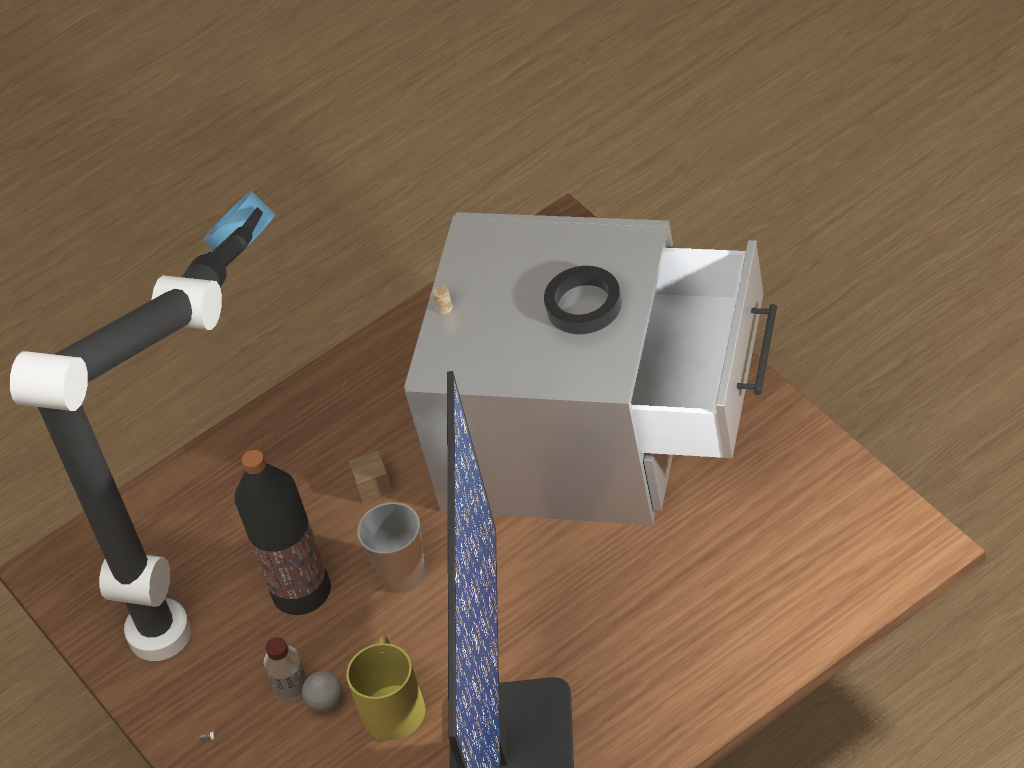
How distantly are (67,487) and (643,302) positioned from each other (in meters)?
1.762

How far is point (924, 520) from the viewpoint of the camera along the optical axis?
3935 millimetres

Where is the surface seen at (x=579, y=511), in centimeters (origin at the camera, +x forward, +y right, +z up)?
(401.5, 9.8, -18.4)

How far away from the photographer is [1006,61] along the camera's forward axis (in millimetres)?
5632

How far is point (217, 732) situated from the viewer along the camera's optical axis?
12.779 feet

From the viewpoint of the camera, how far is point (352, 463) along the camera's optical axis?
4.107 meters

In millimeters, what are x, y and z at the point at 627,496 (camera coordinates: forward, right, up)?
(3963, 165, -161)

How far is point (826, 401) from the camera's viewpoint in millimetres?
5142

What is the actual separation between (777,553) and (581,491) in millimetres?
293

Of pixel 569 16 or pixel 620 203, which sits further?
pixel 569 16

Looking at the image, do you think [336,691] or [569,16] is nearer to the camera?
[336,691]

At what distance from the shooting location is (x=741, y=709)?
148.90 inches

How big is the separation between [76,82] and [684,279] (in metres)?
2.375

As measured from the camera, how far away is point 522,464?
3953 millimetres

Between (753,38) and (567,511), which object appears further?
(753,38)

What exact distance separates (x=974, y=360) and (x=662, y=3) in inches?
47.37

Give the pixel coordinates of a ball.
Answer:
[322,691]

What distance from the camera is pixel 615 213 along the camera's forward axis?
5.534 metres
